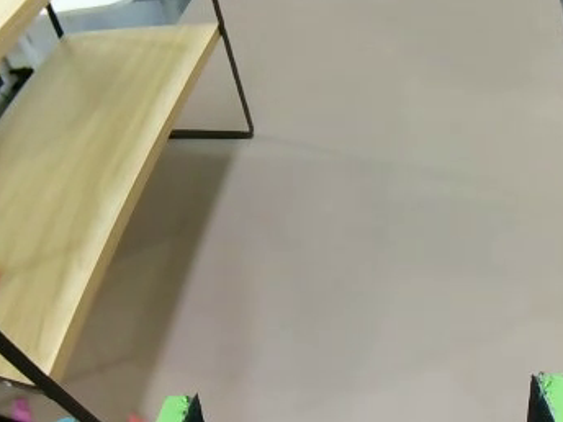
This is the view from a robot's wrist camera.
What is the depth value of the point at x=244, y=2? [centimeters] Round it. I'd estimate 93 cm.
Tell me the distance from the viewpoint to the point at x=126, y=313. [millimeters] Somewhere near 579 mm.
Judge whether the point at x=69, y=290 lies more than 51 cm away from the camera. No.
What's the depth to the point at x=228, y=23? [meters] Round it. It's about 0.90 m away.
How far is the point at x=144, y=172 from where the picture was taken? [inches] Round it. 19 in.
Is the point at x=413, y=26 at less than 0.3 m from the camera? No.
